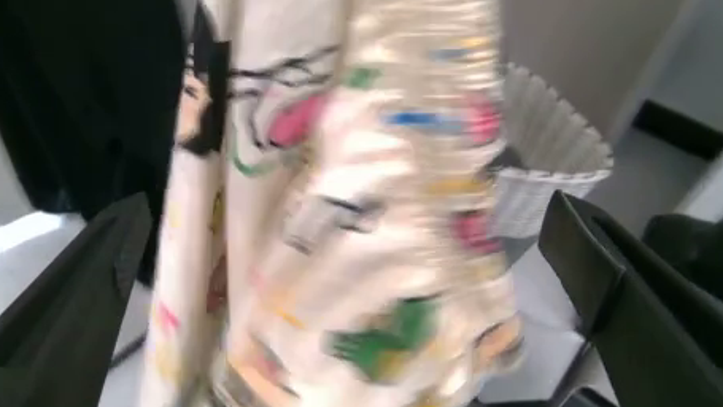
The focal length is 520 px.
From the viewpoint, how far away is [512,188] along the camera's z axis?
2.418ft

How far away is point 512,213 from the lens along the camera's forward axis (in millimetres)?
779

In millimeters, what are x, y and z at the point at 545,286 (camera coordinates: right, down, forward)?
(389, 180, 1137)

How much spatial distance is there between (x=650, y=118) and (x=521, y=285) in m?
0.723

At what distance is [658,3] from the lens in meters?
1.231

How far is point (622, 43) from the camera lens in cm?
131.5

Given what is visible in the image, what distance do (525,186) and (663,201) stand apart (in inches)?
33.23

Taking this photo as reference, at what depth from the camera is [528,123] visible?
0.925 meters

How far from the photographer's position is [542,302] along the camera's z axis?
1.107m

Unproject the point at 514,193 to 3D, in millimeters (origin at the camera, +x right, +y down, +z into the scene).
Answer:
(209, -13, 742)

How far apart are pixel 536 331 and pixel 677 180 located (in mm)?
683

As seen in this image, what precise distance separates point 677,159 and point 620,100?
27.4 centimetres

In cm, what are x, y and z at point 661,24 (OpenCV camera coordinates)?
(66.7, -39.8, 124.3)

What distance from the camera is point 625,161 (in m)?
1.475

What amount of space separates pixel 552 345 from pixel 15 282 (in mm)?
1106

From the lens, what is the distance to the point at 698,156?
148.9 centimetres

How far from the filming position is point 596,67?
137.9 centimetres
